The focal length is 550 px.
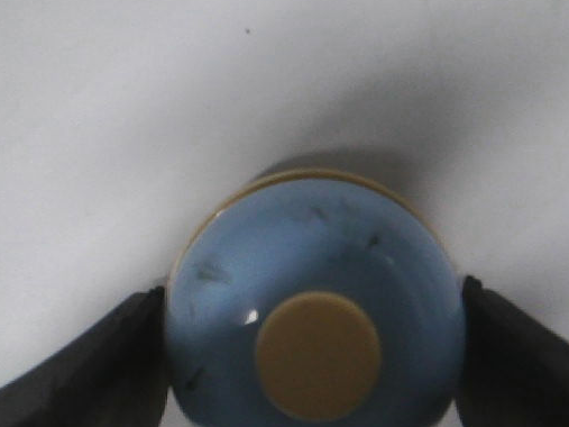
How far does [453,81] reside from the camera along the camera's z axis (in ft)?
0.442

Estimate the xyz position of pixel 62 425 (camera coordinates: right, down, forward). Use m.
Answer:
(-0.030, 0.029, 0.078)

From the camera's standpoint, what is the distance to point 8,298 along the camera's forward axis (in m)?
0.136

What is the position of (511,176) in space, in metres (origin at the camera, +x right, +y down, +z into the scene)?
(0.056, -0.009, 0.134)

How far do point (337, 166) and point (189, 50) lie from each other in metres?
0.046

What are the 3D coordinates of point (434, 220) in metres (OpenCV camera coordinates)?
(0.037, 0.002, 0.135)

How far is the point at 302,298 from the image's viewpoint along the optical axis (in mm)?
89

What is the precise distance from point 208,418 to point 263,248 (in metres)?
0.030

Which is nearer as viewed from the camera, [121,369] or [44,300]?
[121,369]

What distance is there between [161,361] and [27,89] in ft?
0.244

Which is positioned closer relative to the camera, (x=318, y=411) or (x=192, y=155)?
(x=318, y=411)

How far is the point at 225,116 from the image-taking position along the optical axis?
0.135 meters

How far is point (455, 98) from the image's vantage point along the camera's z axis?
0.135m

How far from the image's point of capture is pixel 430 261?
97 mm

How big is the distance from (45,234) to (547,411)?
0.113m

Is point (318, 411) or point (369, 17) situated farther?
point (369, 17)

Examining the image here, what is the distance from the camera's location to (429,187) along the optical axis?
0.442 ft

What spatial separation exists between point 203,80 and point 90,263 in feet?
0.171

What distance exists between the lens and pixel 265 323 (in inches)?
3.50

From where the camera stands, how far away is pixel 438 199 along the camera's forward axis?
0.442 feet

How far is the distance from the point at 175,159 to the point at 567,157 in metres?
0.097
